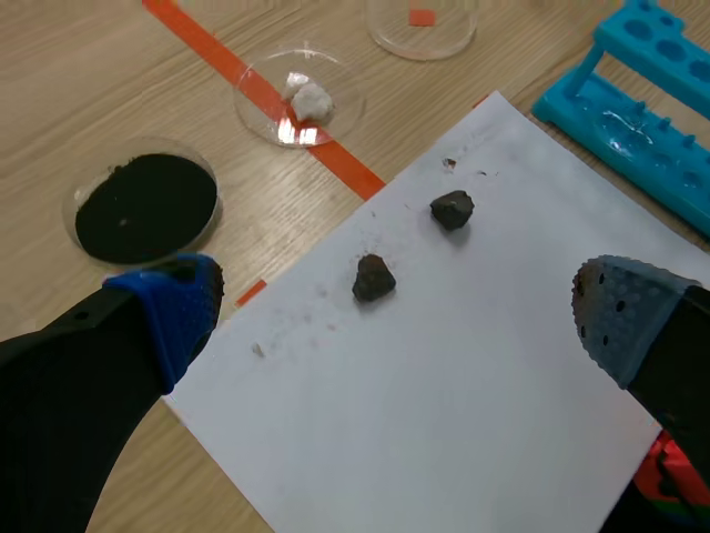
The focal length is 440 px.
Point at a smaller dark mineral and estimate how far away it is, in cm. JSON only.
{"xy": [452, 210], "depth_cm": 25.9}
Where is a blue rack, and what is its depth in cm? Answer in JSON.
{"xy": [637, 141], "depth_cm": 29.9}
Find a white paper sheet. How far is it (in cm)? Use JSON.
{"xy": [449, 405], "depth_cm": 23.1}
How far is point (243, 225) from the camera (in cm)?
26.5
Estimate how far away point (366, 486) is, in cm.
21.3
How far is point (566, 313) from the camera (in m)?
0.26
